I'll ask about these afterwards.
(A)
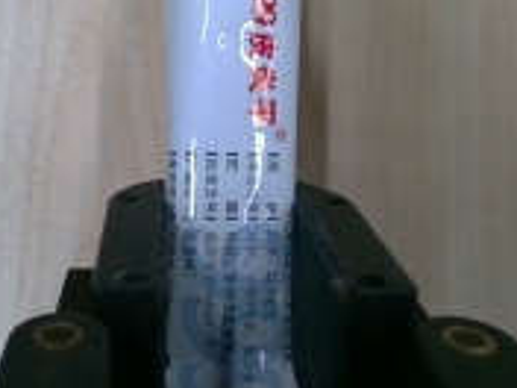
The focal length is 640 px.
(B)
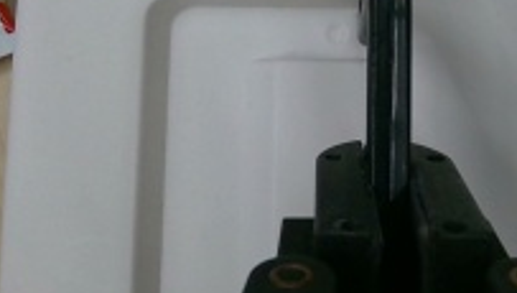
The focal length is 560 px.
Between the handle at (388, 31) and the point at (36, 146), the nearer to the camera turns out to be the handle at (388, 31).
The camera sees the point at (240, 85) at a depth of 0.188 m.
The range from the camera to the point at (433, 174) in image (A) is 0.137 m.
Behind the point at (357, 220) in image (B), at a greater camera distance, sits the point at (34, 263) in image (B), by 0.105 m.
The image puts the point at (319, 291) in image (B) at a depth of 0.069 m.
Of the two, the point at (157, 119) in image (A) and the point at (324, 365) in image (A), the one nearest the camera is the point at (324, 365) in image (A).
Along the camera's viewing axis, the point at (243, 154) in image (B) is 0.185 m out.
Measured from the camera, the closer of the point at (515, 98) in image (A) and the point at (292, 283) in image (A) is the point at (292, 283) in image (A).
